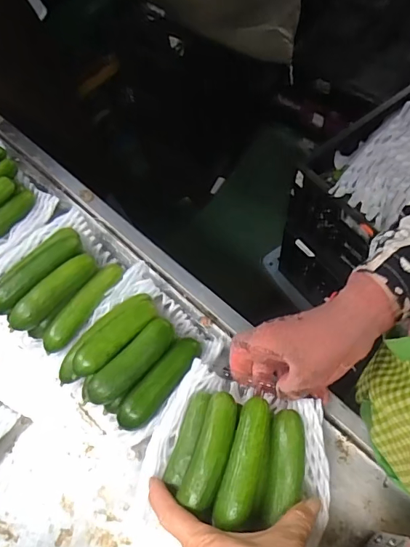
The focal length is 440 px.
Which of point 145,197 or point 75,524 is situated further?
point 145,197

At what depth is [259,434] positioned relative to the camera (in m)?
0.35

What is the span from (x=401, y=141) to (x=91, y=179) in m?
1.07

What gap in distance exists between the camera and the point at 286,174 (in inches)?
51.52

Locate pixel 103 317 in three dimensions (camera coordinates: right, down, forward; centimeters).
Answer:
(-11.0, 4.9, 48.2)

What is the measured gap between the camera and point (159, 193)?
5.491ft

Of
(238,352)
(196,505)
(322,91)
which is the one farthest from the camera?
(322,91)

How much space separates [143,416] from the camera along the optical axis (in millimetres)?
422

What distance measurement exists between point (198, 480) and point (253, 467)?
4.7 centimetres

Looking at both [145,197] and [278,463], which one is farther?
[145,197]

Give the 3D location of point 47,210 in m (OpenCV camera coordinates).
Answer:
(-0.196, -0.076, 0.573)

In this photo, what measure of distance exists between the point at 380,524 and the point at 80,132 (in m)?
1.49

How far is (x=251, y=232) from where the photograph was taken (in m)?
1.72

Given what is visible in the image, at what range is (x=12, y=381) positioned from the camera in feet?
1.66

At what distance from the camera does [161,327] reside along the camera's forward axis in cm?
45.1

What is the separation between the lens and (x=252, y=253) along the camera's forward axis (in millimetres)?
1721

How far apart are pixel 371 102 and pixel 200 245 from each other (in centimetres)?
75.9

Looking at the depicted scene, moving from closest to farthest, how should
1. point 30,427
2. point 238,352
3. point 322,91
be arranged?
point 238,352
point 30,427
point 322,91

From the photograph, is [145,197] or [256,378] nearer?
[256,378]

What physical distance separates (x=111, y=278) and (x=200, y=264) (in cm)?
121.8

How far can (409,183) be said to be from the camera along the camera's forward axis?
2.891 feet

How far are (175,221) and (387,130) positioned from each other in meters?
0.93

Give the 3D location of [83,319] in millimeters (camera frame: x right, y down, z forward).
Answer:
(-133, 53, 487)
